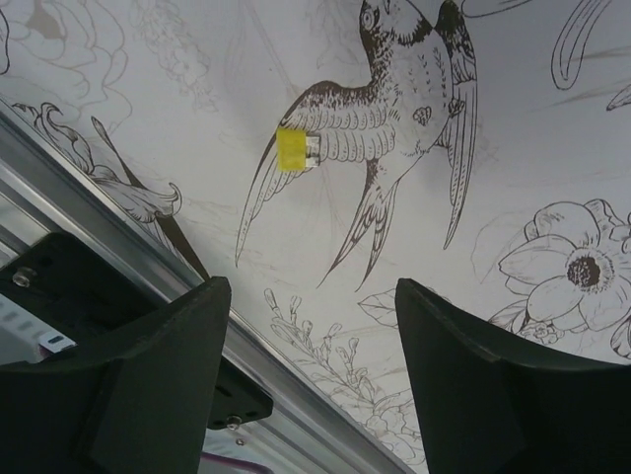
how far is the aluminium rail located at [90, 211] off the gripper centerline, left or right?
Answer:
Left 116 mm
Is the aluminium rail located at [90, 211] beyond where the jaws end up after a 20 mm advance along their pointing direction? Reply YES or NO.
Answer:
YES
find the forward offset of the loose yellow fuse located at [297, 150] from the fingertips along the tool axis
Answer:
54 mm
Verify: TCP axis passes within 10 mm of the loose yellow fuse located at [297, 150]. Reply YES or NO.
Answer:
NO
